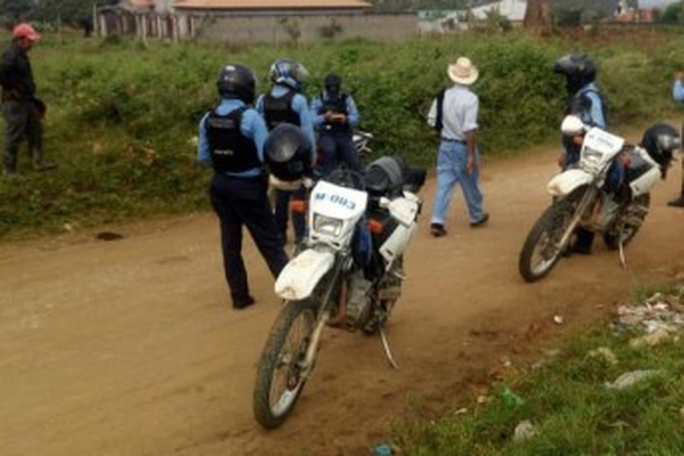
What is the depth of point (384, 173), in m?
5.04
